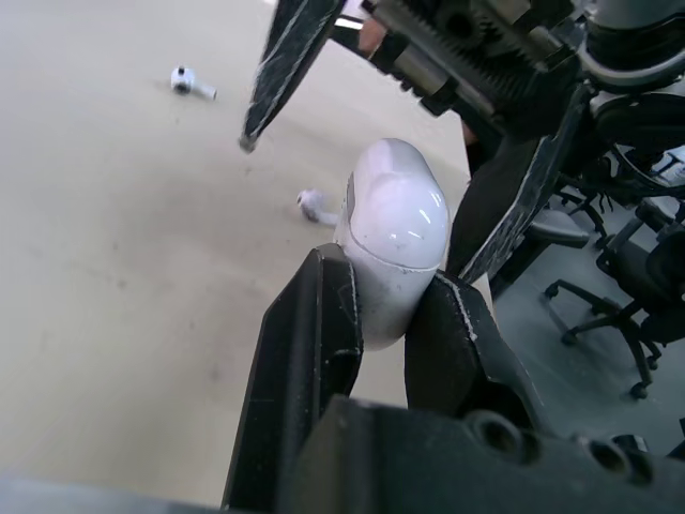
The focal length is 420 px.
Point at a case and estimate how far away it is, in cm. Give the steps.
Position in the image: (395, 230)
Endpoints: (345, 254), (448, 224)
Apparent span = sqrt((448 - 345)**2 + (254 - 224)**2) = 107 px
Actual span ~ 2.1 cm
Depth = focal length * actual span / apparent span = 420 * 2.1 / 107 = 8.2 cm
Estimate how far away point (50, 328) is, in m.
0.13
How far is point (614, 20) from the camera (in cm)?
24.4
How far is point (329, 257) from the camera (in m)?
0.08
